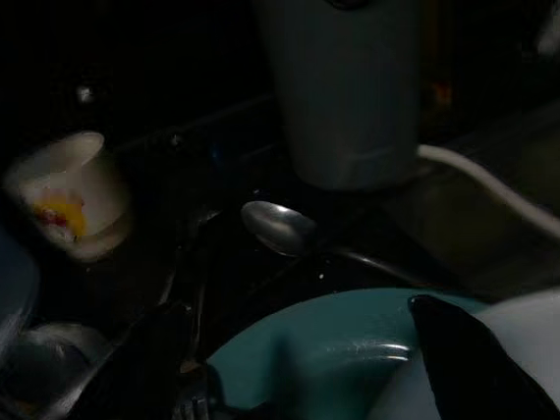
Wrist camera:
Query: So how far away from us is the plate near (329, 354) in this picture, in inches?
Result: approximately 8.5 in
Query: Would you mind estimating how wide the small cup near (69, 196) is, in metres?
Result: approximately 0.073 m
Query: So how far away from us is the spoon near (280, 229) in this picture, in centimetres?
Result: approximately 29.5 cm
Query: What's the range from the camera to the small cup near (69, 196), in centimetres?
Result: approximately 30.4 cm
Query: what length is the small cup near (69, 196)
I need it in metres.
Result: approximately 0.110 m
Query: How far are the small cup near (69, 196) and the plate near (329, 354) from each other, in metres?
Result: approximately 0.227 m
